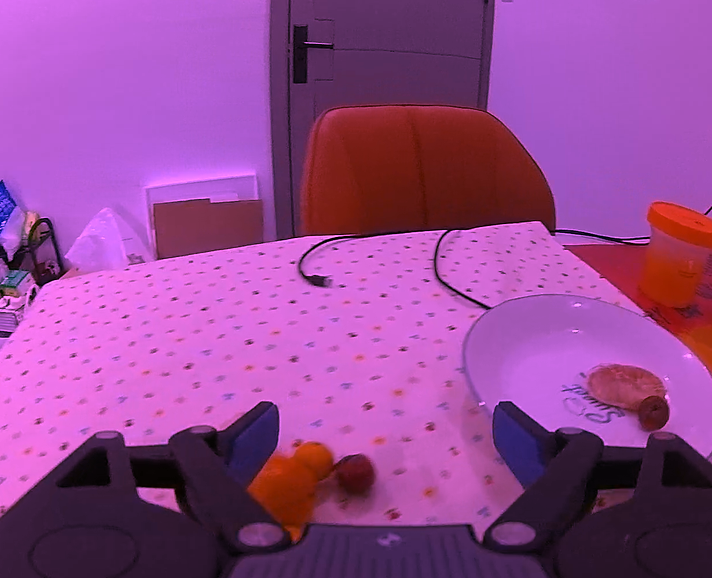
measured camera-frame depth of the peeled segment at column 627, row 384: 27.5 cm.
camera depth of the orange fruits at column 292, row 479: 20.5 cm.
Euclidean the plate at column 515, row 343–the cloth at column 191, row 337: 27.9 cm.
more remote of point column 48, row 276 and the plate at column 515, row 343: Point column 48, row 276.
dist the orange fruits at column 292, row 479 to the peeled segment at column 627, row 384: 25.1 cm.
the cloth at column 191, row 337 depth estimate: 36.7 cm.
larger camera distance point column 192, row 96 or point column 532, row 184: Point column 192, row 96.
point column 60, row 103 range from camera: 130.0 cm.
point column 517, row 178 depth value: 72.1 cm.
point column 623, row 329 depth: 32.7 cm.
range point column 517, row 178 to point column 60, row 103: 167.8 cm.
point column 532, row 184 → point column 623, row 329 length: 46.0 cm.
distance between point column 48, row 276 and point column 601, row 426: 192.1 cm.
